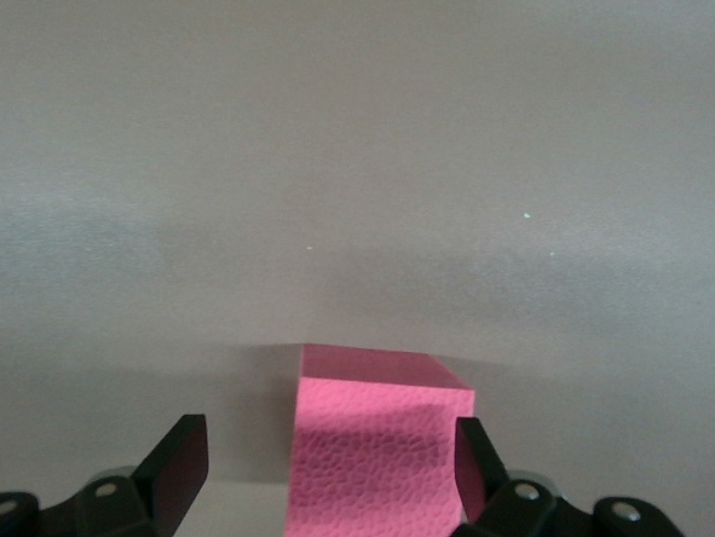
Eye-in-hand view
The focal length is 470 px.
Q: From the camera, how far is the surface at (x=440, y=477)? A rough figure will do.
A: 15 cm
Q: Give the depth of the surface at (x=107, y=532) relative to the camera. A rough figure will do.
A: 9 cm
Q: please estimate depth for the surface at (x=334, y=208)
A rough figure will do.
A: 21 cm
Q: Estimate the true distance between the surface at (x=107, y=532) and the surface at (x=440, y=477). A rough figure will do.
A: 10 cm
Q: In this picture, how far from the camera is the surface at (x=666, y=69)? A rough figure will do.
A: 22 cm
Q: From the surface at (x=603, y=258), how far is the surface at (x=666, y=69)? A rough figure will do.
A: 10 cm
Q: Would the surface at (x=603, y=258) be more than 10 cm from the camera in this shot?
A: yes
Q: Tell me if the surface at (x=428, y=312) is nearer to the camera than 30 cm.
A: yes
